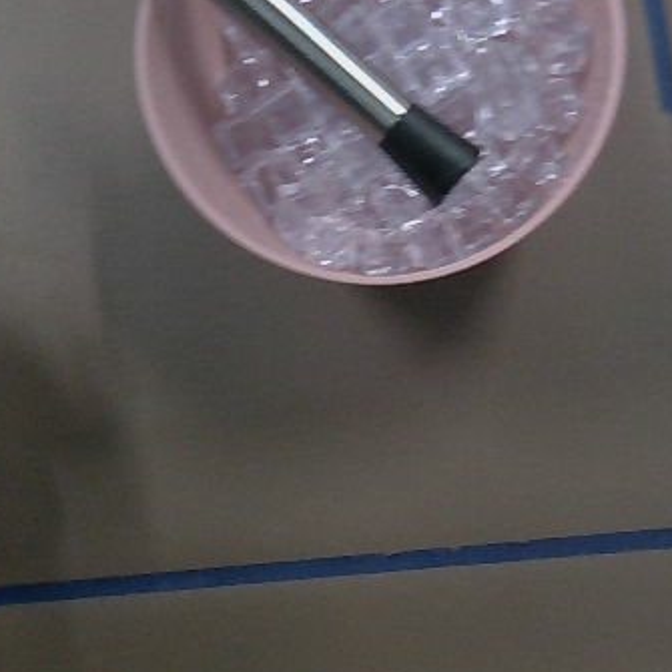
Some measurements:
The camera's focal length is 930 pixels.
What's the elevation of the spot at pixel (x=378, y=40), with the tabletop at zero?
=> 36 millimeters
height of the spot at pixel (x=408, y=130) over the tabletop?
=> 122 millimeters
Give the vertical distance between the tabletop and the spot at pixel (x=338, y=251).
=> 40 millimeters
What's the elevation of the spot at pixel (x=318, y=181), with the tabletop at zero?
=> 39 millimeters
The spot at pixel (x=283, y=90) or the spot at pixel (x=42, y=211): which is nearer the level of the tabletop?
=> the spot at pixel (x=42, y=211)
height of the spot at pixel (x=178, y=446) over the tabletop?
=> 0 millimeters
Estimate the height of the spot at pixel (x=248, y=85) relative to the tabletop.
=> 46 millimeters
